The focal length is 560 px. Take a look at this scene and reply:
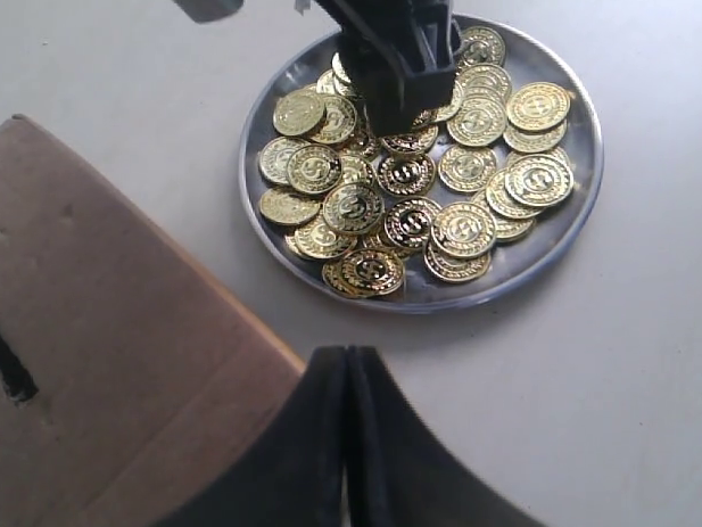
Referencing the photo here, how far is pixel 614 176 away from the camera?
302 mm

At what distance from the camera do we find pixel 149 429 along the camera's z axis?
0.569ft

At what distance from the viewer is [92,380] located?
0.18m

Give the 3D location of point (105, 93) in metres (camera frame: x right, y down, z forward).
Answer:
(-0.168, -0.116, 0.380)

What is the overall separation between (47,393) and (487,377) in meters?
0.18

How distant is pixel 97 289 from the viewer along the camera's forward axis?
196 millimetres

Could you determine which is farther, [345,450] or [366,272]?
[366,272]

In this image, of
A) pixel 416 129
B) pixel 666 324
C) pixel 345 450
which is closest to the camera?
pixel 345 450

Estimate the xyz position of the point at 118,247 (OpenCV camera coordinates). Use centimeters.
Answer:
(-8.4, -0.6, 20.2)

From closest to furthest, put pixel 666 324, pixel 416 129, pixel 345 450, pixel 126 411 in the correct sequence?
pixel 345 450 → pixel 126 411 → pixel 666 324 → pixel 416 129

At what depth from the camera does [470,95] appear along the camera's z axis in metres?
0.33

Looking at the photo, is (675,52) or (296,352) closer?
(296,352)

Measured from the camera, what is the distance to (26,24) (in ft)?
1.38

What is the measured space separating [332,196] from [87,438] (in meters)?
0.18

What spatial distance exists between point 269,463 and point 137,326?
0.425ft

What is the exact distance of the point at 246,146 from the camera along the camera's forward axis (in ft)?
1.07

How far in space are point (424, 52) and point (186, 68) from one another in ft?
0.74

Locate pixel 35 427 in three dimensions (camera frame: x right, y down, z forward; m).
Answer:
(-0.099, 0.051, 0.179)

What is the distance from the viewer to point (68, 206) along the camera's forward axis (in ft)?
0.70

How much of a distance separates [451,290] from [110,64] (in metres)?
0.29

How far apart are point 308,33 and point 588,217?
0.22 m

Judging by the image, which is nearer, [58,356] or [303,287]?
[58,356]

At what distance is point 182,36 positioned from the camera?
0.39 meters
